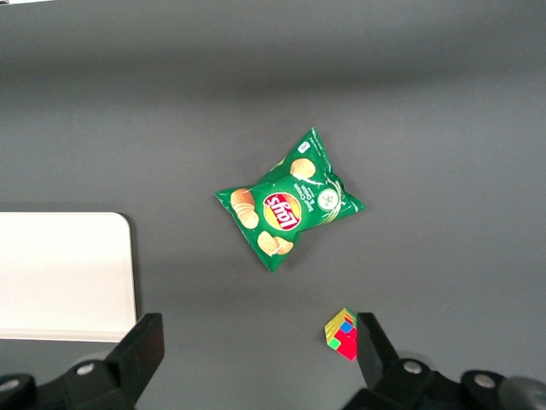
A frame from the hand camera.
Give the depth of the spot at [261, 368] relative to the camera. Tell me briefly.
61.3 cm or so.
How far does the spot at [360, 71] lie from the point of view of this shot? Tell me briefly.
Roughly 52.7 cm from the viewpoint.
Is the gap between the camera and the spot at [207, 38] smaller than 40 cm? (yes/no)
No.
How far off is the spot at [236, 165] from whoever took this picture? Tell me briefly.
Maybe 56.5 cm.
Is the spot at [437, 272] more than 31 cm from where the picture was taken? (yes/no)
Yes.
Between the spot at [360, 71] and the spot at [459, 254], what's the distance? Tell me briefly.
Roughly 33.7 cm.
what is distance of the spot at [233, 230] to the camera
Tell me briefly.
58.0 cm, roughly.
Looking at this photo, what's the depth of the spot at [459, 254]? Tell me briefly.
56.0 cm, roughly.
